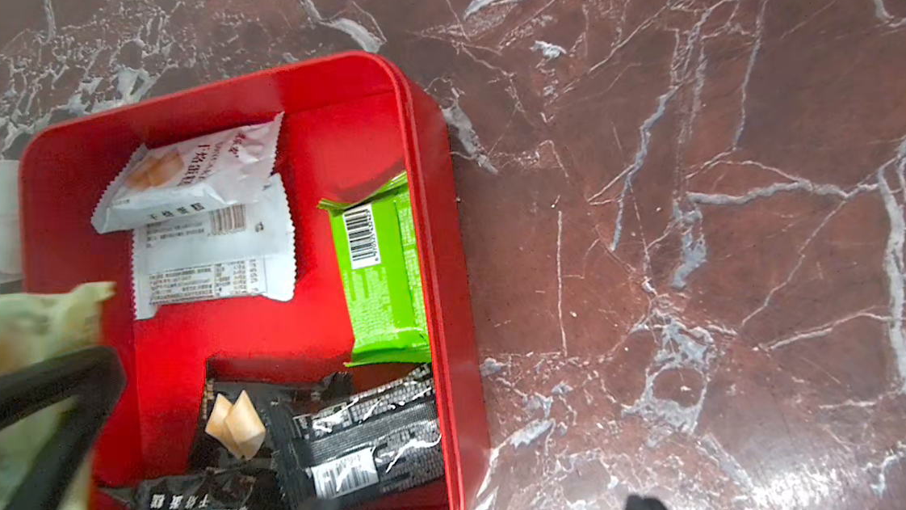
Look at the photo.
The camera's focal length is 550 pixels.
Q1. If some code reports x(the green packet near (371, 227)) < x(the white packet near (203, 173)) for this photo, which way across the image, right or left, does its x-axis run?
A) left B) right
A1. A)

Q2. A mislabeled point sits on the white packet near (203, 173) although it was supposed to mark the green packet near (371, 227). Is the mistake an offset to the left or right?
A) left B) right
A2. A)

